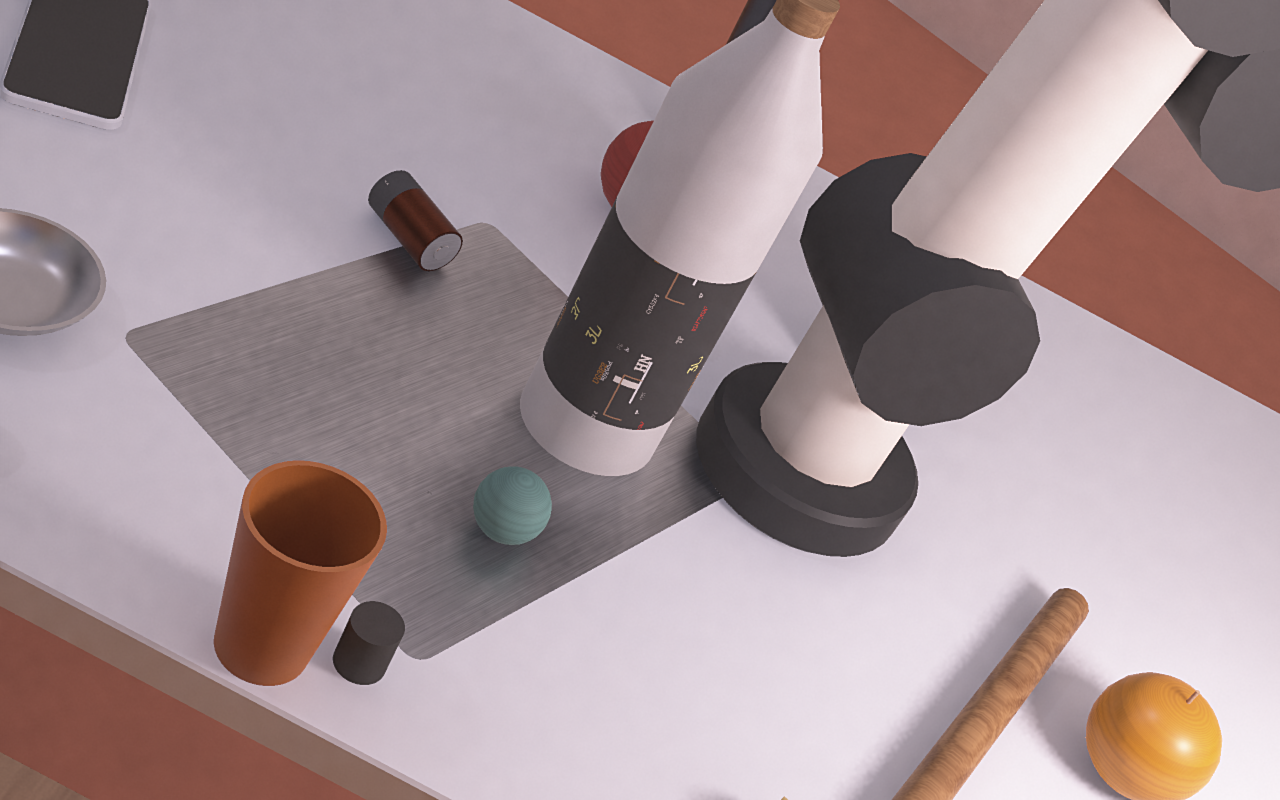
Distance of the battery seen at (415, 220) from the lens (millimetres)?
1103 millimetres

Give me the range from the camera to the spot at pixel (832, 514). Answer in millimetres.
1045 millimetres

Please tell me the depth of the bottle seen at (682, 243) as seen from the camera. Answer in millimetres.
933 millimetres

